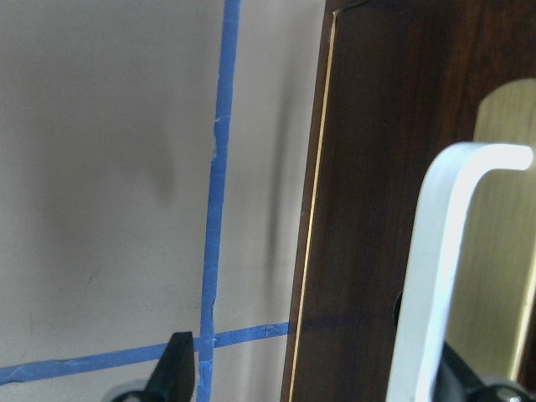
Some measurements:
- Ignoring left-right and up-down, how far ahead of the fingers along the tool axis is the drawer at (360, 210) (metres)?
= 0.068
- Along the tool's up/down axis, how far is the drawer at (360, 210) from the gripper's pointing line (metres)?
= up: 0.045
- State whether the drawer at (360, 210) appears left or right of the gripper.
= right
